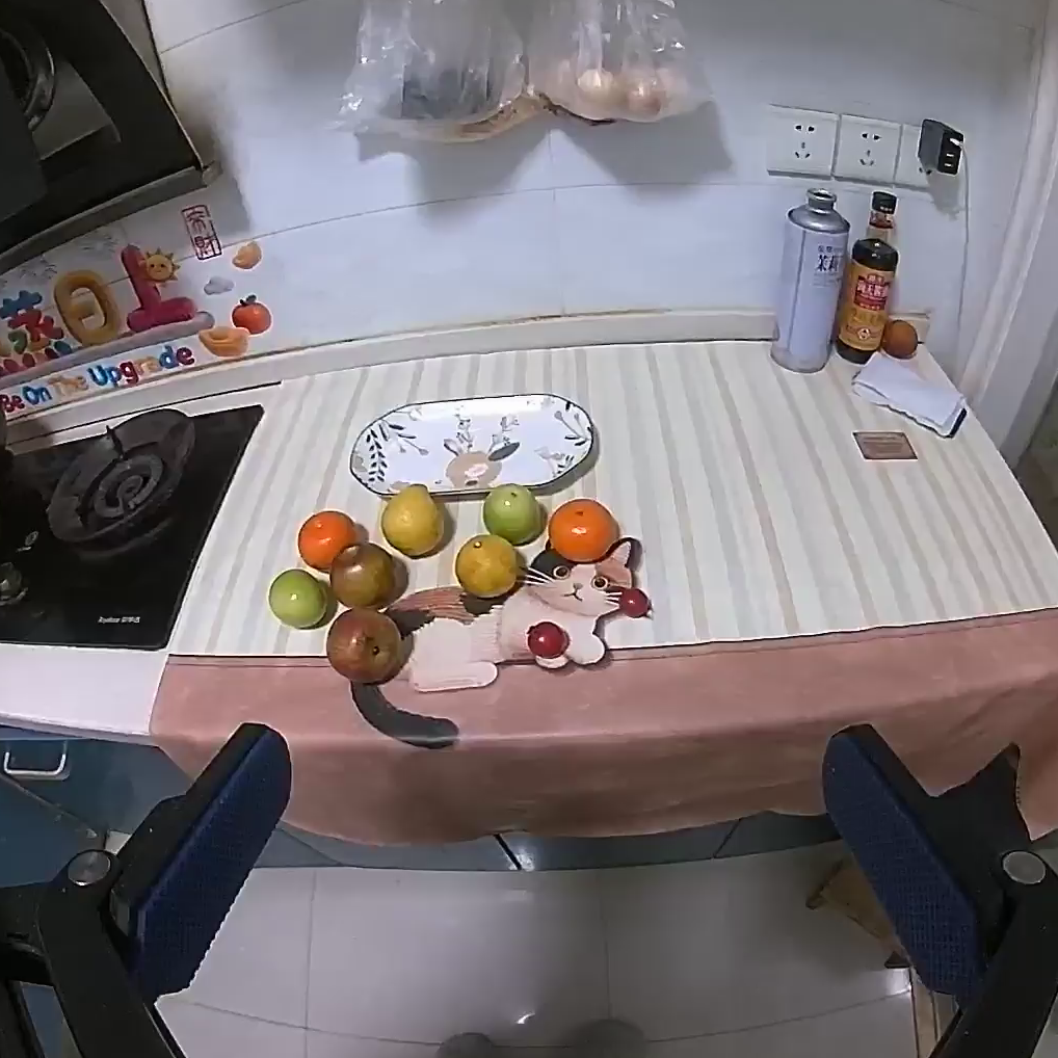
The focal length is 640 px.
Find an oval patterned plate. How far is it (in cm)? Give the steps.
Pixel: (571, 437)
Edges: (350, 457), (596, 438)
Span in pixels = sqrt((596 - 350)**2 + (457 - 438)**2) = 247 px
True span ~ 28.5 cm
Depth = focal length * true span / span in pixels = 640 * 28.5 / 247 = 73.8 cm
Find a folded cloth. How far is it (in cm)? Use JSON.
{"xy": [915, 394], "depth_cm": 73.3}
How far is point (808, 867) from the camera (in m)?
1.09
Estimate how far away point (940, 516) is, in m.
0.63
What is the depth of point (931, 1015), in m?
0.83
